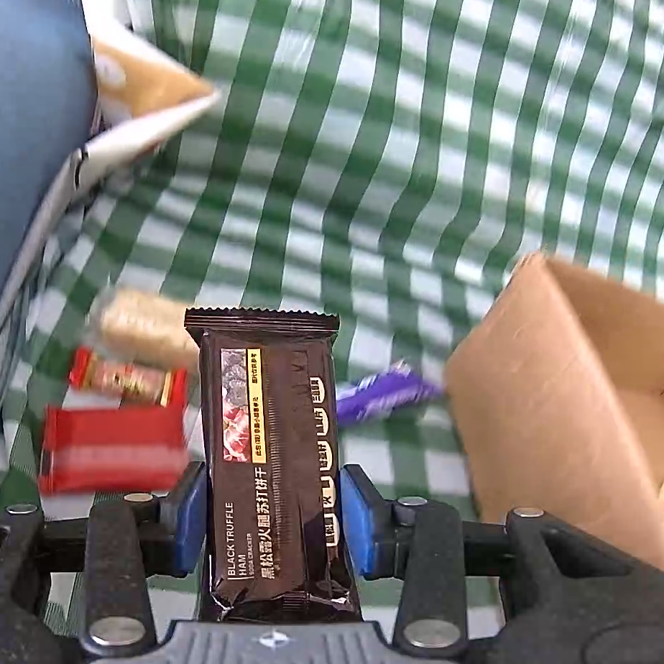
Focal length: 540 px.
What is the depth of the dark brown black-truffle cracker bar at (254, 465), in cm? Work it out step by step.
Actual size: about 3.1 cm
Edge pixels: (209, 469), (336, 460)
Apparent size = sqrt((336 - 209)^2 + (469 - 460)^2) = 127 px
Depth = focal length * actual size / apparent size = 540 * 3.1 / 127 = 13.2 cm
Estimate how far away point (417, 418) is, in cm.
38.0
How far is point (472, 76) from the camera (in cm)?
47.2
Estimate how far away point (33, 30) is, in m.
0.32
